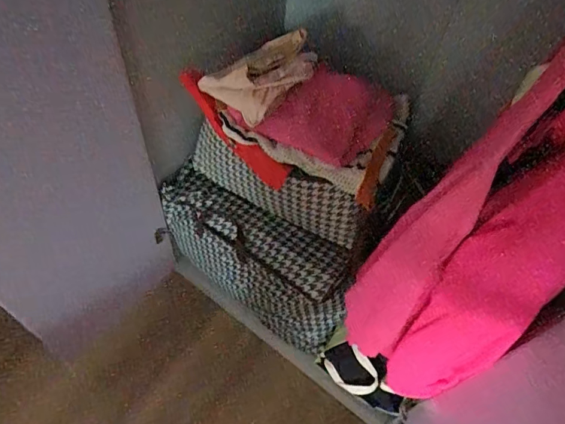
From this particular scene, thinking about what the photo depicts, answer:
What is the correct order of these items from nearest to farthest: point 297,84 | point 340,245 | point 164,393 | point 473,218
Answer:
point 473,218, point 297,84, point 340,245, point 164,393

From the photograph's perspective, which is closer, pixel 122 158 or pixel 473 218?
pixel 473 218

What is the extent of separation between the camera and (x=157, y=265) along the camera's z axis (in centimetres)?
113.9

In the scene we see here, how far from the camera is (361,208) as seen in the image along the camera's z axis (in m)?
0.792

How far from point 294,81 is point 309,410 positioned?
916mm

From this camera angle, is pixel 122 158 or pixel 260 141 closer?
pixel 260 141

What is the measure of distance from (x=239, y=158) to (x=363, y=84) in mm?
264

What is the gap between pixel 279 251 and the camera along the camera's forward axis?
2.843 ft

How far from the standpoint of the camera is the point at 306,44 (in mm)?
746

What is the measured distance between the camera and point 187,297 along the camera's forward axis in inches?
48.41

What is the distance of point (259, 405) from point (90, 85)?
97.7cm

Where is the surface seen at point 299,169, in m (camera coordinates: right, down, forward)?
(0.029, -0.072, 0.740)

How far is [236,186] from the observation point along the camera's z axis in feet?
2.982

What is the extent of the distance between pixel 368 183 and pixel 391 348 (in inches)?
11.45

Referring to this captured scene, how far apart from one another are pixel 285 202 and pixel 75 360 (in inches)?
31.34

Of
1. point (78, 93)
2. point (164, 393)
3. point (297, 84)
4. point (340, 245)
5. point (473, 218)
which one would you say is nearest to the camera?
point (473, 218)

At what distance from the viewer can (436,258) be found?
20.69 inches

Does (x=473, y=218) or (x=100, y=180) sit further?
(x=100, y=180)

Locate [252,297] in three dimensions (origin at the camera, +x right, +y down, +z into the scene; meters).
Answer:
(-0.072, 0.204, 1.025)

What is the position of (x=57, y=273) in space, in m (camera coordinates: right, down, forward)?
(-0.564, 0.153, 1.078)

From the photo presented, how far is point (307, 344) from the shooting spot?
109.0 centimetres

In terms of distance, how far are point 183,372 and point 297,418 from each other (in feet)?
1.151

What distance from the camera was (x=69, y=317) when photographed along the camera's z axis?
3.772ft
